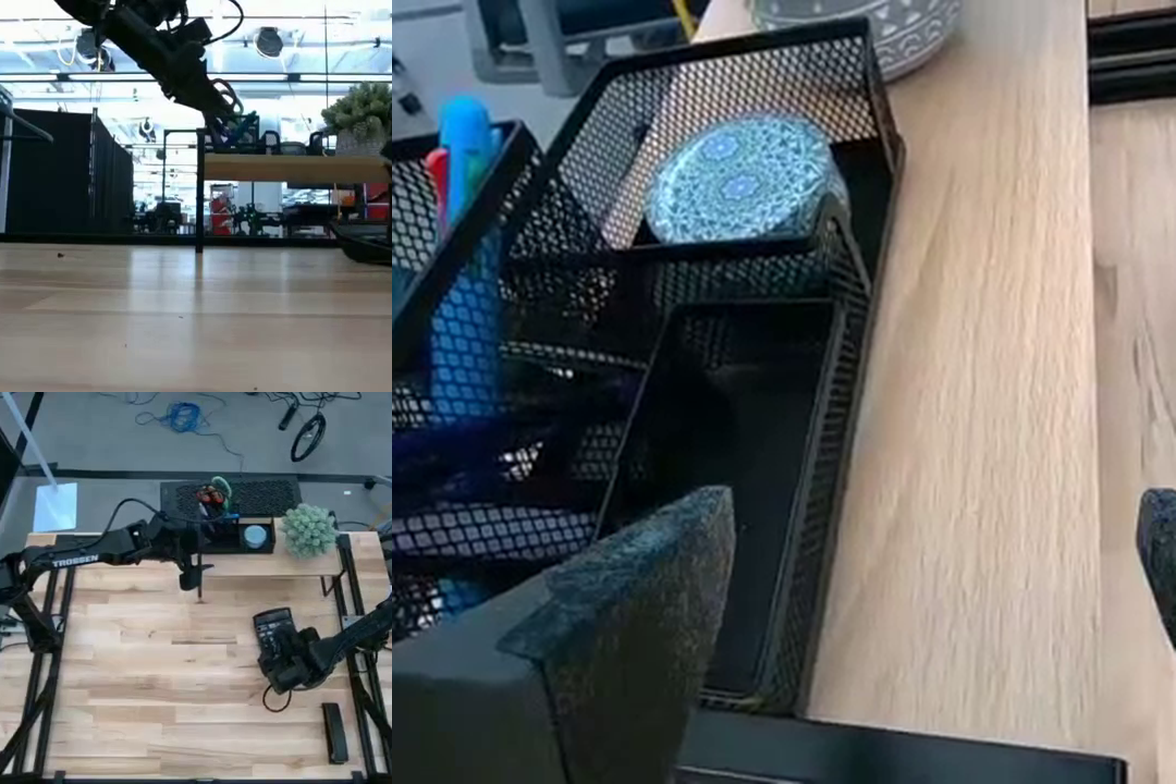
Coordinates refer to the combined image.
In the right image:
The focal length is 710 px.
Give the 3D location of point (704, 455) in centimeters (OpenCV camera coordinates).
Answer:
(-2.2, 1.8, 20.5)

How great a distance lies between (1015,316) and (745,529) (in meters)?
0.103

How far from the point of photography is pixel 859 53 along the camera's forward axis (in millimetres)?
234

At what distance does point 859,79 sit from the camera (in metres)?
0.242

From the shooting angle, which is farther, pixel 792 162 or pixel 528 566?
pixel 792 162

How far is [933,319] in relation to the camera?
0.723 feet

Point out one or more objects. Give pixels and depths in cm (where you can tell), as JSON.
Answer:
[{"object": "wooden shelf riser", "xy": [972, 328], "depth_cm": 21.4}, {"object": "black mesh organizer", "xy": [829, 259]}, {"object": "round blue-grey disc", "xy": [738, 180], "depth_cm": 22.2}]

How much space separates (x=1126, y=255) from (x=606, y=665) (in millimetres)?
394

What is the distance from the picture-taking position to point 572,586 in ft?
0.246

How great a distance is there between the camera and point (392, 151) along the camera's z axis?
0.178 m

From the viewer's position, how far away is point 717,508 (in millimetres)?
101

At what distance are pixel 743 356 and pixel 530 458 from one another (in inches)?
2.74

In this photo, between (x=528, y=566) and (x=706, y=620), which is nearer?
(x=706, y=620)

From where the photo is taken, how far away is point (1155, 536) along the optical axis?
0.316 ft

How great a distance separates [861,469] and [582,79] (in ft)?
4.385

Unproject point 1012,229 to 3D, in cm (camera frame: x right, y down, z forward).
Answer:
(7.7, -5.5, 23.0)

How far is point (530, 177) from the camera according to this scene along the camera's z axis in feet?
0.559

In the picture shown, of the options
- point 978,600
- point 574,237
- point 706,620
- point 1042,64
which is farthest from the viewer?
point 1042,64
